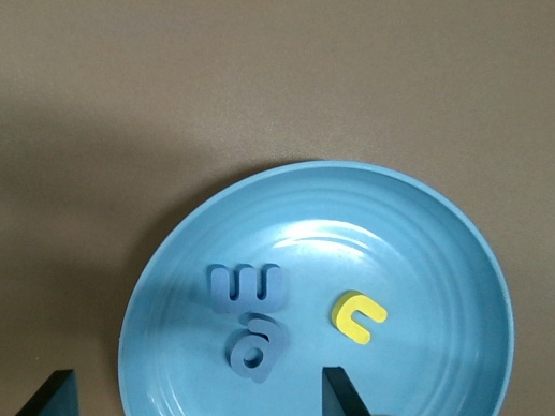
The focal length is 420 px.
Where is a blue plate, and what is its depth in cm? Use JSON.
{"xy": [440, 286], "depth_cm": 22.0}
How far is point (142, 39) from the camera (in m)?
0.20
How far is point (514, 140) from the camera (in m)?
0.22
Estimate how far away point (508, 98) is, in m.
0.22
